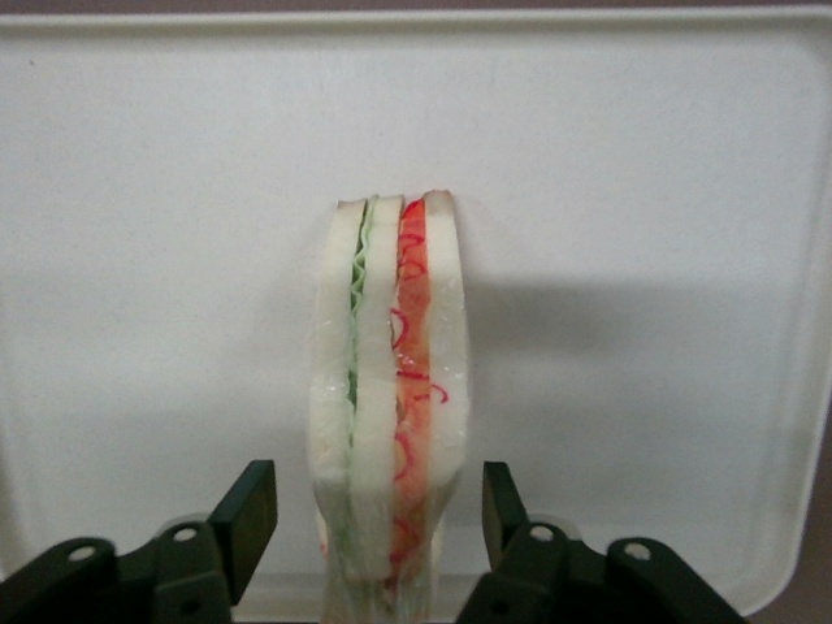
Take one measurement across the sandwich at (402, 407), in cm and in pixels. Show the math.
Real size ≈ 4.6 cm
Edges: (308, 407), (469, 407)
Size in the image = 469 - 308 = 161 px
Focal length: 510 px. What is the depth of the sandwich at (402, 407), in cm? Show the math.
Depth = focal length × real size / size in the image = 510 × 4.6 / 161 = 14.6 cm
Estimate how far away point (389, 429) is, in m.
0.141
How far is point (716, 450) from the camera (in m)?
0.231
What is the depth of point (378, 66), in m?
0.194
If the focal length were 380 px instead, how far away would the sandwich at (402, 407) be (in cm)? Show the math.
Depth = focal length × real size / size in the image = 380 × 4.6 / 161 = 10.9 cm
